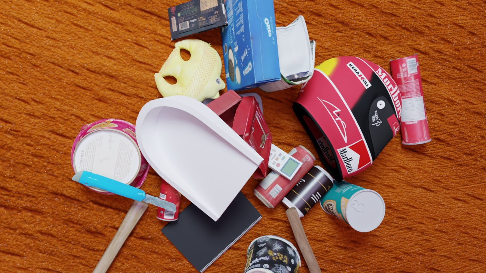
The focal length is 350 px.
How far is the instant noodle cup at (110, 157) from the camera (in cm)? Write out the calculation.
Edges: (72, 165), (149, 165)
True size parallel to the image plane ~ 17.1 cm
Size in pixels = 149 - 72 = 77 px
Distance from the camera = focal length * true size / size in pixels = 350 * 17.1 / 77 = 77.7 cm
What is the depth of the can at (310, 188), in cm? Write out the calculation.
Edges: (325, 170), (289, 208)
True size parallel to the image plane ~ 13.2 cm
Size in pixels = sqrt((325 - 289)**2 + (208 - 170)**2) = 52 px
Distance from the camera = focal length * true size / size in pixels = 350 * 13.2 / 52 = 88.8 cm
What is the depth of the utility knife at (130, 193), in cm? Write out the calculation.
Edges: (74, 174), (175, 205)
True size parallel to the image plane ~ 22.4 cm
Size in pixels = sqrt((175 - 74)**2 + (205 - 174)**2) = 106 px
Distance from the camera = focal length * true size / size in pixels = 350 * 22.4 / 106 = 74.0 cm
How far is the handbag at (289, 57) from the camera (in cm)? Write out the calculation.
Edges: (301, 15), (280, 90)
True size parallel to the image plane ~ 17.5 cm
Size in pixels = sqrt((301 - 280)**2 + (90 - 15)**2) = 78 px
Distance from the camera = focal length * true size / size in pixels = 350 * 17.5 / 78 = 78.5 cm
